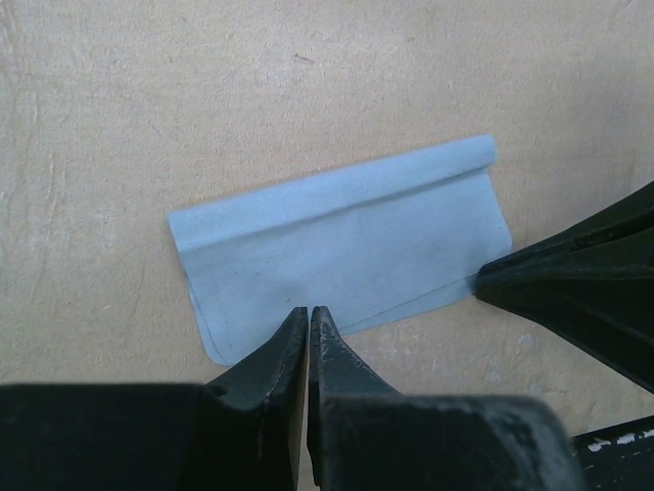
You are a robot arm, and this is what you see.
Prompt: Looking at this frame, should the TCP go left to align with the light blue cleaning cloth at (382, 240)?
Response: no

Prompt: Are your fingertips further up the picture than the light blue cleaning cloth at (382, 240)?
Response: No.

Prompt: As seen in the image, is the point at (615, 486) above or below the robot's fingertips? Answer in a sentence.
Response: The point at (615, 486) appears below the robot's fingertips in the image.

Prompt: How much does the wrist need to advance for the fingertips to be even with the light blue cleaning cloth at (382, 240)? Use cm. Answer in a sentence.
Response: Along the gripper's pointing direction, the light blue cleaning cloth at (382, 240) lies ahead of the fingertips by 3.4cm.

